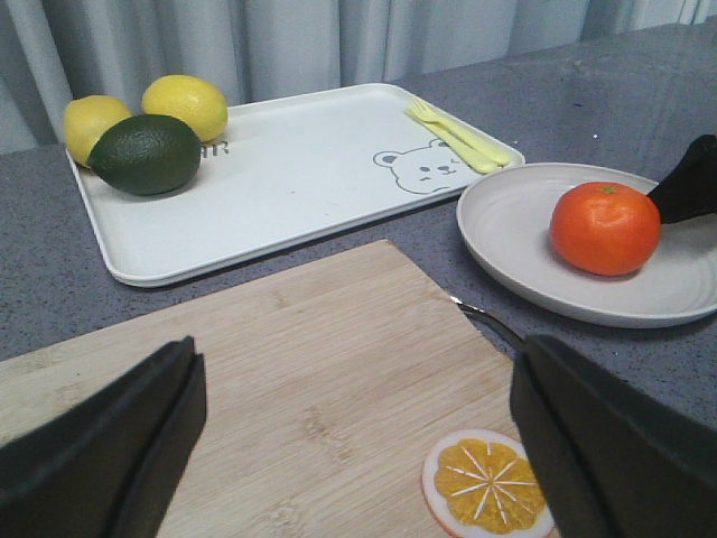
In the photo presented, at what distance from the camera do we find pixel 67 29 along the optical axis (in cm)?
54.8

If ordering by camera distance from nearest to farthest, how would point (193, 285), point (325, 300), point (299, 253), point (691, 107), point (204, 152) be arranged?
point (325, 300)
point (193, 285)
point (299, 253)
point (204, 152)
point (691, 107)

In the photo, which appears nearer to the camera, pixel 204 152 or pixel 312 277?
pixel 312 277

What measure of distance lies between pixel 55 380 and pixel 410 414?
0.609 ft

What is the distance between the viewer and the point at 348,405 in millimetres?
281

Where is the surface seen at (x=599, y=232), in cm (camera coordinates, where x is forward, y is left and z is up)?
(36.5, -15.9, 0.8)

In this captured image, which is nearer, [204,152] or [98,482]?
[98,482]

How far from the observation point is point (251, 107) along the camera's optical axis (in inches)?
24.34

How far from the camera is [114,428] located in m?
0.076

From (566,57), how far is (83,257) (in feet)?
2.409

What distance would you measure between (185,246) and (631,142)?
1.529 ft

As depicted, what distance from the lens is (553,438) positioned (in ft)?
0.313

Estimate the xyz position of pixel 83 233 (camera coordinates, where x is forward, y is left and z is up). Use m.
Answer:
(0.429, 0.214, 0.008)

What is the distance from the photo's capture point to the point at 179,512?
0.767 ft

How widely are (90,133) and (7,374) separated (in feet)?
0.802

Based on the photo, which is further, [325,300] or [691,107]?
[691,107]

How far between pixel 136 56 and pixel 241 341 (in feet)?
1.372

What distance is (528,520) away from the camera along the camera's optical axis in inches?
9.03

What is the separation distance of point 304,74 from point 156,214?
311 millimetres

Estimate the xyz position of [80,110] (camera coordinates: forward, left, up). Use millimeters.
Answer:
(478, 241, 115)

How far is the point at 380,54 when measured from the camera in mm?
724

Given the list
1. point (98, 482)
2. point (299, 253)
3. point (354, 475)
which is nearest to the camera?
point (98, 482)

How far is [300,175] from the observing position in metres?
0.509
